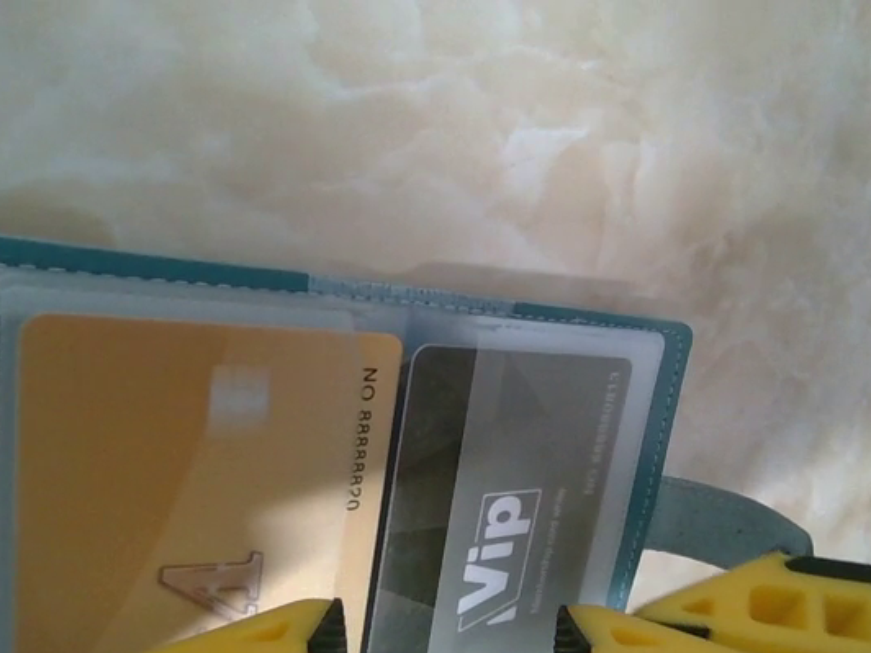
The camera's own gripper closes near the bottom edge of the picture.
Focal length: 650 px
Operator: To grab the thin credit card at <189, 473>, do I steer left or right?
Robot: Left.
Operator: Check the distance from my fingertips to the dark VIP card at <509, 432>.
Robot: About 4.0 cm.
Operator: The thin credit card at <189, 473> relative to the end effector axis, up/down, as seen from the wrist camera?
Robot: Up 2.4 cm.
